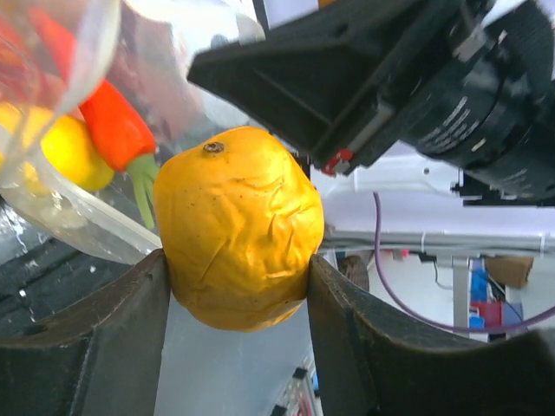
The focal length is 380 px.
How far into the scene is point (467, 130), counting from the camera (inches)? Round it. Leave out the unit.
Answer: 7
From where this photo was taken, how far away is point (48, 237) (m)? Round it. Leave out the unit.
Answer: 0.36
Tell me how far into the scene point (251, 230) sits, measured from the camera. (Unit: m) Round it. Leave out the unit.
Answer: 0.12
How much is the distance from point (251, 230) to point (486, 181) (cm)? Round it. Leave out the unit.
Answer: 16
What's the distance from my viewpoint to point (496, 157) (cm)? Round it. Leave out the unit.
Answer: 20
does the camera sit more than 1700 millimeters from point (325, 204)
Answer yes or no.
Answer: no
